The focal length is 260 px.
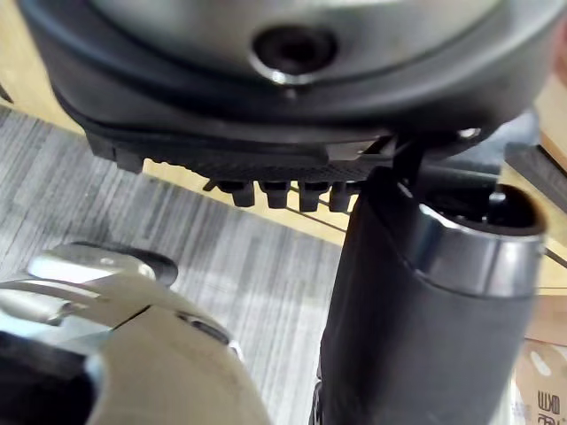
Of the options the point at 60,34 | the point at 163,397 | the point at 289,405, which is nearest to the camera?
the point at 60,34

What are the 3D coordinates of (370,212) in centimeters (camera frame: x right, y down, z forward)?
(1.7, -0.3, 5.9)

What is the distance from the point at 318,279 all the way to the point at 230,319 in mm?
274

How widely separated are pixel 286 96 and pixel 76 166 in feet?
2.084

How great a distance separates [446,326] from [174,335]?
12.3 cm

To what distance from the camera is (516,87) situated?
4.8cm

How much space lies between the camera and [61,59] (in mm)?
45

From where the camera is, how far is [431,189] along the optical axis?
0.060 m

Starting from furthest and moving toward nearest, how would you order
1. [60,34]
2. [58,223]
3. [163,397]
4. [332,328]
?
[58,223] > [163,397] > [332,328] > [60,34]

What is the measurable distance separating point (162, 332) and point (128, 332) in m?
0.016

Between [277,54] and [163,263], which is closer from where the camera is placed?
[277,54]

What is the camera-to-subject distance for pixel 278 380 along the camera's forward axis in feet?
2.324

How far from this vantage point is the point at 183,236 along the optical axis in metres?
0.598

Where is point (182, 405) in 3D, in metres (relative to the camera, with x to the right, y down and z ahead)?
(-0.050, 0.080, 0.118)

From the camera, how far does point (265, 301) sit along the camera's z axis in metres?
0.698

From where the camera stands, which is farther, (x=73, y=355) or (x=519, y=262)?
(x=73, y=355)

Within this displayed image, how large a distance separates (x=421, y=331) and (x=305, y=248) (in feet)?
2.342

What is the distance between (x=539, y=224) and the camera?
0.051 metres

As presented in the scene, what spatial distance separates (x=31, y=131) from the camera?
0.482 metres

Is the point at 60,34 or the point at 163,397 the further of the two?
the point at 163,397

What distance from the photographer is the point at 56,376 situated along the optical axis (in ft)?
0.243

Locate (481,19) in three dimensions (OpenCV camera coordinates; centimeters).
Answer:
(2.8, -3.1, 3.9)

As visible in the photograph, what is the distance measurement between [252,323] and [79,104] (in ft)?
2.246
